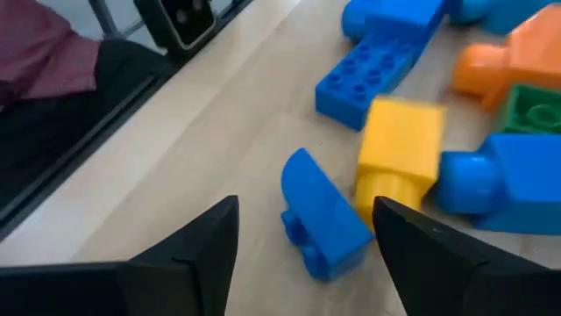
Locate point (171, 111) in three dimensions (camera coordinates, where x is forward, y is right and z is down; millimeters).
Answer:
(192, -75, -32)

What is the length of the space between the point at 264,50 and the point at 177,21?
0.07 metres

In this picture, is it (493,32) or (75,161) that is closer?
(75,161)

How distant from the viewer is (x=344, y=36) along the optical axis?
0.20m

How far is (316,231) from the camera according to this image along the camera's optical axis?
10.4cm

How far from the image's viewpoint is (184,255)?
0.06 metres

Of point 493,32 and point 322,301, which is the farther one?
point 493,32

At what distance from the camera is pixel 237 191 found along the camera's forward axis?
0.496 ft

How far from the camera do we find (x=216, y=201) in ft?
0.49

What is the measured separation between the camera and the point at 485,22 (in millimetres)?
199

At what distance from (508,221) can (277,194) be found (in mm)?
101

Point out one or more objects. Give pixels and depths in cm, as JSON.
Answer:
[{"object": "small blue brick", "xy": [323, 215], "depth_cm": 10.6}]

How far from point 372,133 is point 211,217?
7.9cm

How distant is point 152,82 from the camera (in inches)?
8.28

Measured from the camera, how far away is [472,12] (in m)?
0.19

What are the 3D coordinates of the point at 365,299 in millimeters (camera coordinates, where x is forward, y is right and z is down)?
(116, 34, 58)

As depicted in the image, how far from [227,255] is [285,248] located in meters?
0.05

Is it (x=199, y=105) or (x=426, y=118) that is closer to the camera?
(x=426, y=118)
